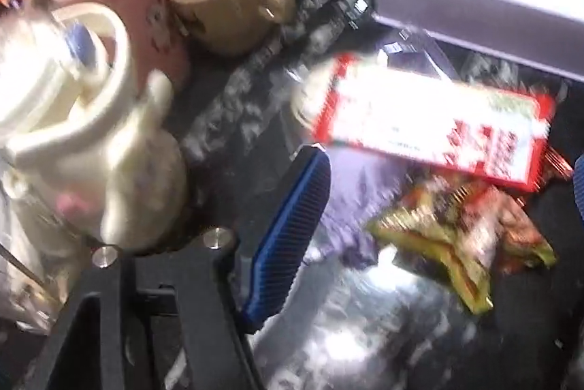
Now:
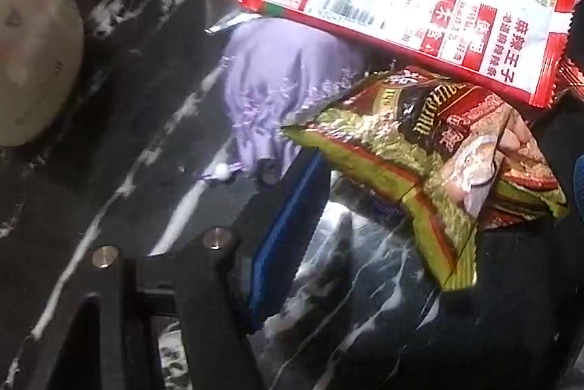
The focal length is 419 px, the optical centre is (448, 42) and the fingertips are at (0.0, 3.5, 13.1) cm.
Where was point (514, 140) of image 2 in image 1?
[511, 217]
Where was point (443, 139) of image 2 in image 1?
[464, 221]
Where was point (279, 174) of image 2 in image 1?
[359, 254]
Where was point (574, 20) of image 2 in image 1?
[554, 120]
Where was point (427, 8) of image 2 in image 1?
[444, 134]
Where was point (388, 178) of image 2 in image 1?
[432, 250]
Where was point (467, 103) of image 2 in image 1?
[477, 197]
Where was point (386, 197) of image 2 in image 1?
[432, 261]
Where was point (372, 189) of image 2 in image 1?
[422, 257]
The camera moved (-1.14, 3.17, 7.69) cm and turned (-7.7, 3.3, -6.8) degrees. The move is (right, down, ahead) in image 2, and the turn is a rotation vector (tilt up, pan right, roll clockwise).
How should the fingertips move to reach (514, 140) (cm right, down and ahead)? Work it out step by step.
Match in image 1: (511, 217)
Lens distortion: significant, but it mostly cancels in the depth
Corrected for the turn = (511, 217) rotated by (7.7, -3.3, 6.8) degrees = (467, 158)
Parallax in x = 467 − 514 = -47 px
Pixels from centre = 467 − 448 = 19 px
Depth = (focal length × move right − pixels from centre × move ahead) ÷ parallax = (419 × (-1.14) − 19 × 7.69) ÷ (-47) = (-477.66 − 146.11) ÷ (-47) = -623.77 ÷ (-47) = 13.3 cm
Right of the camera = (x − centre x) × depth ÷ focal length = (514 − 448) × 13.3 ÷ 419 = 2.1 cm
Down from the camera = (y − centre y) × depth ÷ focal length = (140 − 42) × 13.3 ÷ 419 = 3.1 cm
From the fingertips = (right, down, depth) − fingertips = (2.1, 3.1, 13.3) − (0.0, 3.5, 13.1) = (2.1, -0.4, 0.2) cm
Between the fingers? maybe
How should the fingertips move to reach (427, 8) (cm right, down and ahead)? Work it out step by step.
Match in image 1: (444, 134)
Lens distortion: small
Corrected for the turn = (444, 134) rotated by (7.7, -3.3, 6.8) degrees = (413, 74)
Parallax in y = 74 − 8 = 66 px
Pixels from centre = 74 − 42 = 32 px
Depth = (focal length × move down − pixels from centre × move ahead) ÷ parallax = (419 × 3.17 − 32 × 7.69) ÷ 66 = (1328.23 − 246.08) ÷ 66 = 1082.15 ÷ 66 = 16.4 cm
Right of the camera = (x − centre x) × depth ÷ focal length = (427 − 448) × 16.4 ÷ 419 = -0.8 cm
Down from the camera = (y − centre y) × depth ÷ focal length = (8 − 42) × 16.4 ÷ 419 = -1.3 cm
From the fingertips = (right, down, depth) − fingertips = (-0.8, -1.3, 16.4) − (0.0, 3.5, 13.1) = (-0.8, -4.8, 3.3) cm
Between the fingers? no
